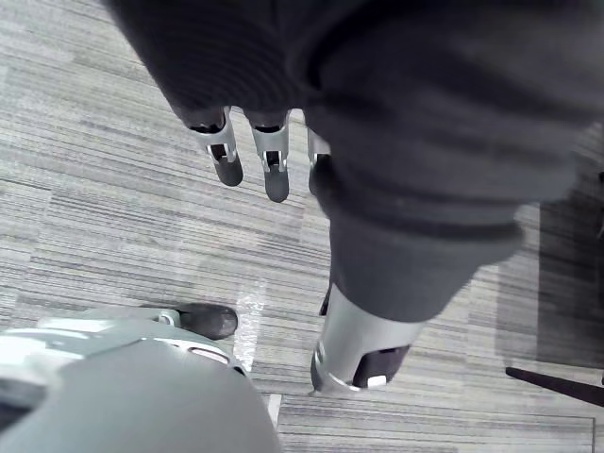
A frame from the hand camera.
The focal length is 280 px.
For the log: distance between pixel <129, 438> and pixel <332, 303> in metres? -> 0.082
Check whether the distance from the camera to pixel <258, 229> is below 0.2 m. -> no
Distance of pixel <119, 67> from the lens in metres? -> 0.557
